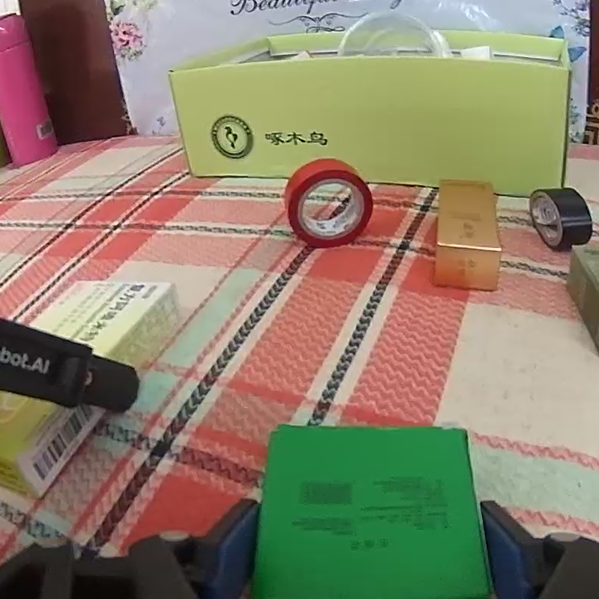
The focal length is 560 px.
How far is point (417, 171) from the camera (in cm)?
34.9
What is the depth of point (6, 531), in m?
0.166
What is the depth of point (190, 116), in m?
0.368
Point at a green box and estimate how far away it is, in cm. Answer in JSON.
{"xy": [369, 518], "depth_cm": 13.2}
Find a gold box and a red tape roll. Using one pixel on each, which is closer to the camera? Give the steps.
Gold box: pixel (469, 244), depth ≈ 25.4 cm
Red tape roll: pixel (332, 217), depth ≈ 29.6 cm
Compare the depths: 25.4 < 29.6
Answer: gold box
